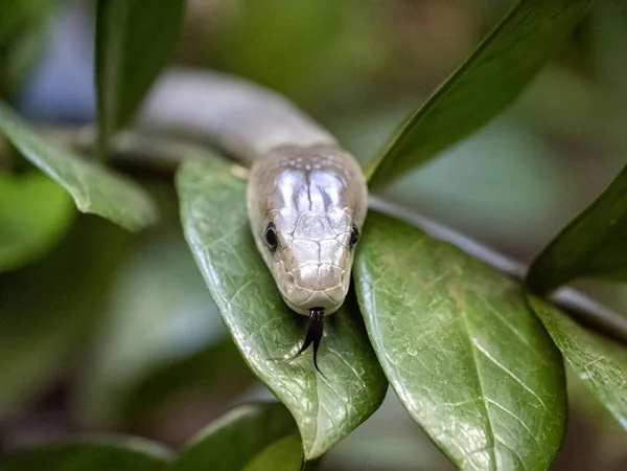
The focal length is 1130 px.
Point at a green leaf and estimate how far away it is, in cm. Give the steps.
Position in the image: (273, 316)
Opposite edges: (179, 170), (352, 429)
Apparent size = sqrt((352 - 179)**2 + (429 - 170)**2) = 311 px
True size ~ 6.5 cm
Depth = focal length * true size / apparent size = 1130 * 6.5 / 311 = 23.6 cm
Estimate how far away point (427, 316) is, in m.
0.24
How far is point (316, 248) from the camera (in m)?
0.27
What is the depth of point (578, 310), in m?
0.26
